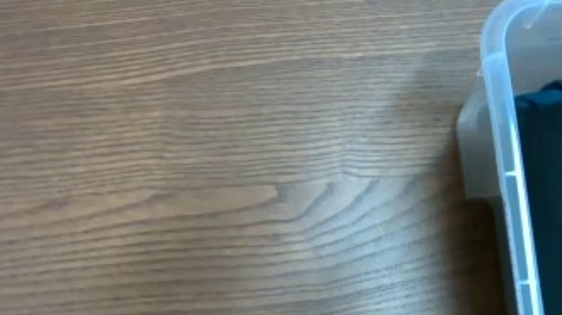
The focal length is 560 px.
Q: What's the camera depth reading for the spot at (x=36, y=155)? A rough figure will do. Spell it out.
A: Forty-one centimetres.
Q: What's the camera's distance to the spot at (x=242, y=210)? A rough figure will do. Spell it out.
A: Thirty-nine centimetres.
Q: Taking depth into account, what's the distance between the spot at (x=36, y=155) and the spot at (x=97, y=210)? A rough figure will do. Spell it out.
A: Six centimetres.
